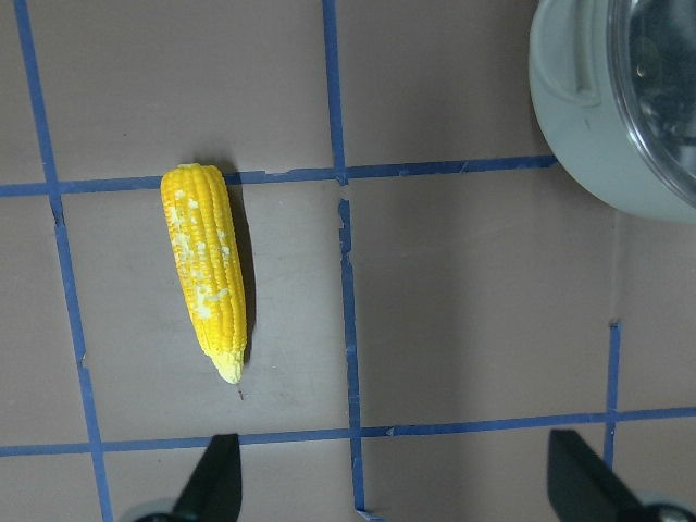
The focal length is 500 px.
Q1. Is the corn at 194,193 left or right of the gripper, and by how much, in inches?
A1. 5.2 inches to the left.

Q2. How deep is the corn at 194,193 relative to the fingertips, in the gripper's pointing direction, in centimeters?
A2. 22.5 centimeters.

